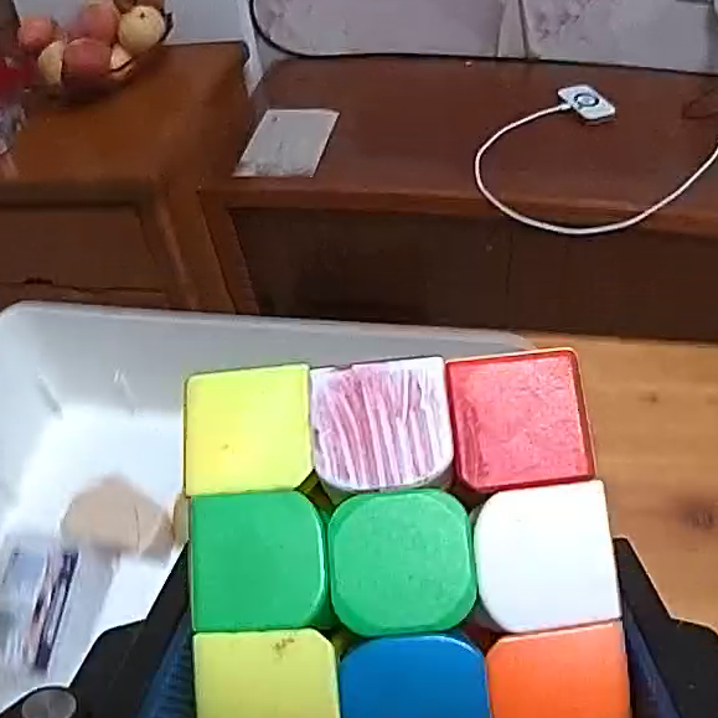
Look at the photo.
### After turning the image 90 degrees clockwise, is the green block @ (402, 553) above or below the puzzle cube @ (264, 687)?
Below.

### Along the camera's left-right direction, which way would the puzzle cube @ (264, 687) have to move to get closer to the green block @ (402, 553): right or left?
Right.

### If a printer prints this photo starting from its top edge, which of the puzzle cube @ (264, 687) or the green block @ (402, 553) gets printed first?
The green block.

